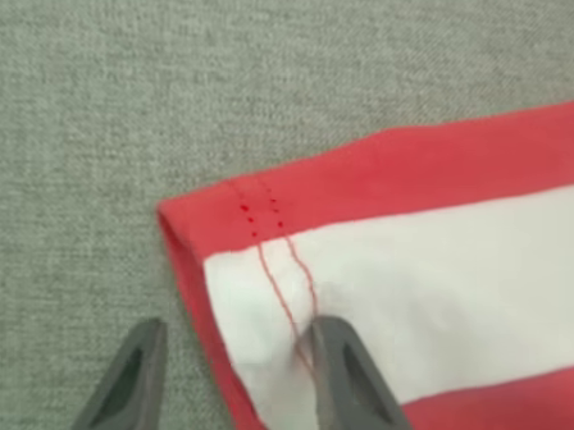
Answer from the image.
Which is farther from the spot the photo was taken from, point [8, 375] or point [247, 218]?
Point [247, 218].
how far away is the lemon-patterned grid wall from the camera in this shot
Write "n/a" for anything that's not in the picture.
n/a
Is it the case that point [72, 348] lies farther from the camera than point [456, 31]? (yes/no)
No.
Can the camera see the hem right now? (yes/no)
Yes.
